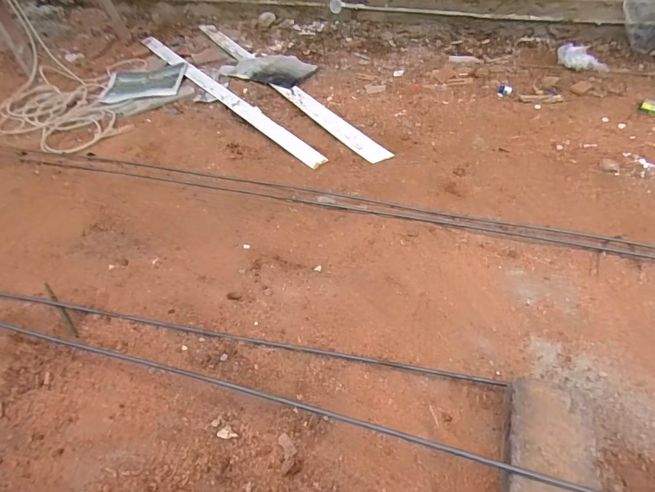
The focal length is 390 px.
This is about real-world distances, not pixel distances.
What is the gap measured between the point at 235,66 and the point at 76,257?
114.3 centimetres

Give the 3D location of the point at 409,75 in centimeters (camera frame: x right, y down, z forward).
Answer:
(32.4, -67.2, 155.2)

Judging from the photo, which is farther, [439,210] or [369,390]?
[439,210]

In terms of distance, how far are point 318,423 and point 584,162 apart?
39.36 inches

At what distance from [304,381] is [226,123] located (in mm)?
1089

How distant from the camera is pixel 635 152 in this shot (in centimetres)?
109.2

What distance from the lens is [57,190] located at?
3.844 feet

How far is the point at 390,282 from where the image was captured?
2.699 feet

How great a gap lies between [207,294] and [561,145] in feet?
3.552

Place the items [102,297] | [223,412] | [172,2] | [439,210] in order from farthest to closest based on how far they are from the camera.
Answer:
1. [172,2]
2. [439,210]
3. [102,297]
4. [223,412]

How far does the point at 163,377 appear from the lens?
70.0cm

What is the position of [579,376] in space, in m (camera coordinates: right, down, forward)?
(0.424, 0.219, 0.660)

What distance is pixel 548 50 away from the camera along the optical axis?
1.619 m

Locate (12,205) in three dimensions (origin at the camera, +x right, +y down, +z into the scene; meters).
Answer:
(-0.902, -0.116, 1.126)

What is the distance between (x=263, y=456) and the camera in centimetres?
59.4

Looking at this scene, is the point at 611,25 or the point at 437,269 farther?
the point at 611,25

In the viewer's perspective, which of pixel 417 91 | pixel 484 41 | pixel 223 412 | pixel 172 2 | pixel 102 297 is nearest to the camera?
pixel 223 412

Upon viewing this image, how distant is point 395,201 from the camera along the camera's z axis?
103.2 centimetres

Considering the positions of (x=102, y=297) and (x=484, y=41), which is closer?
(x=102, y=297)

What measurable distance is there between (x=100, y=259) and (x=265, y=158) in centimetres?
55.3

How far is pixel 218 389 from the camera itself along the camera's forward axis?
0.664m

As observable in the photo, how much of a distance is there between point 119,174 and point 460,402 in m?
1.136

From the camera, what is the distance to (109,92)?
167.8cm
